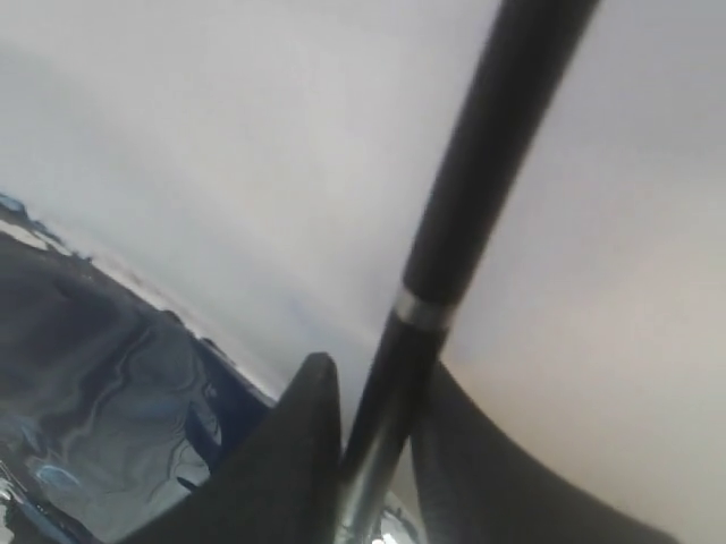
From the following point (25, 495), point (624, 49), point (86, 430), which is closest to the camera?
point (624, 49)

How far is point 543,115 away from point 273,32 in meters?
0.053

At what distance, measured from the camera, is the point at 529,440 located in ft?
0.450

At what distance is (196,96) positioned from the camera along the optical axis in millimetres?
123

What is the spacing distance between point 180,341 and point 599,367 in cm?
10.7

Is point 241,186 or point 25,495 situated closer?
point 241,186

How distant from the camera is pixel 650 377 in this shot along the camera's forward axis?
11.5 cm

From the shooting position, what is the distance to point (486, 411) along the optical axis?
0.138m

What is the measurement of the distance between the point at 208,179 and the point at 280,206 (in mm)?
20

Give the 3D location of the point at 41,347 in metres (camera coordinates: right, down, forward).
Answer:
(-0.105, 0.032, 0.185)

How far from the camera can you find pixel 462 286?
0.387 ft

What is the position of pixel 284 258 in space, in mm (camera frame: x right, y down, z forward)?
(-19, 3, 138)

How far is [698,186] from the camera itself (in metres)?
0.093

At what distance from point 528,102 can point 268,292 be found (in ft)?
0.269

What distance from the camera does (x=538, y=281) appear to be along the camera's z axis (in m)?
0.114

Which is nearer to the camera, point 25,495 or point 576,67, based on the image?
point 576,67

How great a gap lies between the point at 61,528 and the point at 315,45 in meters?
0.269

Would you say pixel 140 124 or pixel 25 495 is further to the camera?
pixel 25 495

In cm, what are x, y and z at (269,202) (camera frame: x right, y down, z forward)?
(-2.2, -1.1, 13.0)

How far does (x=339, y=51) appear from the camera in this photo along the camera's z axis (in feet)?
0.346

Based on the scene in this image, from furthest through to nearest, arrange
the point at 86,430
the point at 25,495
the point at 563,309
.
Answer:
the point at 25,495, the point at 86,430, the point at 563,309

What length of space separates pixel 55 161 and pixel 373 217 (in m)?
0.092

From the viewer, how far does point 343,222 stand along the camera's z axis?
0.125 meters
